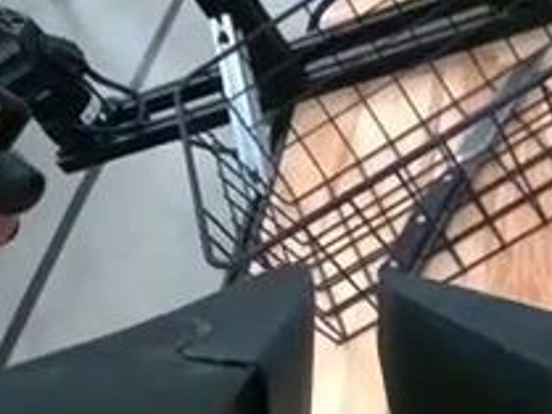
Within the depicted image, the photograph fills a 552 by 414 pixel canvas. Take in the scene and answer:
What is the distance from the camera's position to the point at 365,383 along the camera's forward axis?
1.685 feet

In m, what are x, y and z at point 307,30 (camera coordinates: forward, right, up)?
(0.804, 0.030, 0.168)

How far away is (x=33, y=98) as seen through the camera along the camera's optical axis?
0.834 m

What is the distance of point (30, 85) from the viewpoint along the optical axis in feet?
2.681

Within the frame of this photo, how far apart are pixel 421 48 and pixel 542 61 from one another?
11.1 centimetres

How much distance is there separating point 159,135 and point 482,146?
0.378m

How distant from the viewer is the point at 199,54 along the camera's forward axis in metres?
2.886

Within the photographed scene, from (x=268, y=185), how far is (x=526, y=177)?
21.9cm

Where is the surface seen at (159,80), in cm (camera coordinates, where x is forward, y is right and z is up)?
(290.7, -39.6, 43.5)

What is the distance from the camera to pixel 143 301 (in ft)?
7.191

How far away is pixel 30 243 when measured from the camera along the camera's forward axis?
2695mm

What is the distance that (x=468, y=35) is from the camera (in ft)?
2.215

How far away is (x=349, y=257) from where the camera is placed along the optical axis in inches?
23.33

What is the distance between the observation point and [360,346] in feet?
1.759

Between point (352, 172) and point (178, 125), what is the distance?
0.245m

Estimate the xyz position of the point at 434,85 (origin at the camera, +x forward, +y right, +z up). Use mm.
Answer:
(673, 125, 97)
